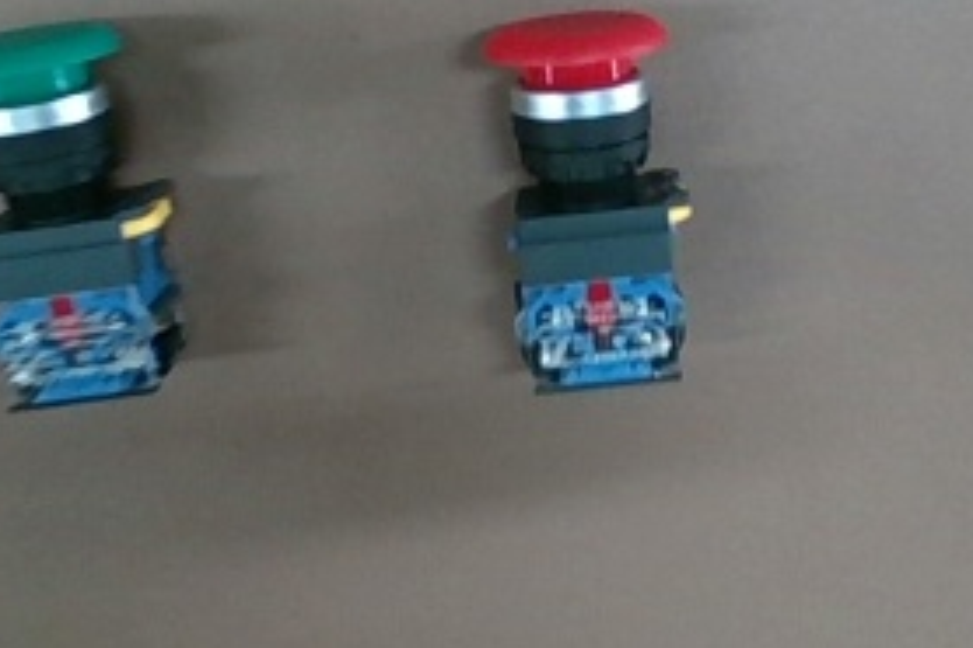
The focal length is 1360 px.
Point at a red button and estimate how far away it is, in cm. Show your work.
Position in the image: (596, 47)
Opposite edges: (484, 50), (656, 50)
Apparent size = 656 - 484 = 172 px
Actual size: about 3.6 cm
Distance from the camera = focal length * actual size / apparent size = 1360 * 3.6 / 172 = 28.5 cm
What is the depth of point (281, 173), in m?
0.313
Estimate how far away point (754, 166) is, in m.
0.319
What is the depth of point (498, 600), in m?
0.342
